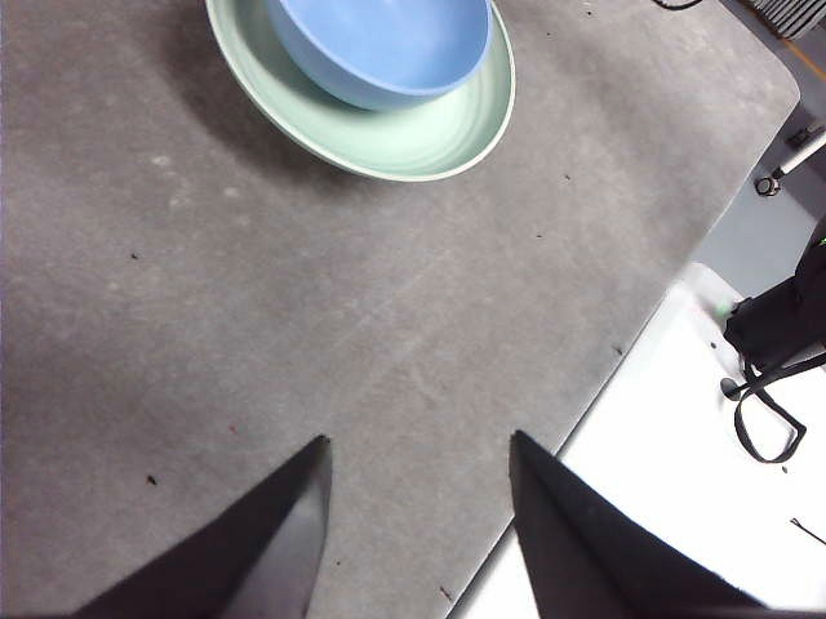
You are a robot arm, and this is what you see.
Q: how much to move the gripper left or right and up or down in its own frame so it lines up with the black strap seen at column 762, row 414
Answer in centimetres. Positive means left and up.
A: [-26.6, -16.9]
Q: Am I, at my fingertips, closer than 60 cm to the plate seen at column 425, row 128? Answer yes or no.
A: Yes.
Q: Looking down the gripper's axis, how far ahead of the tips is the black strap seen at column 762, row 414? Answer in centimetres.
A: 30.1
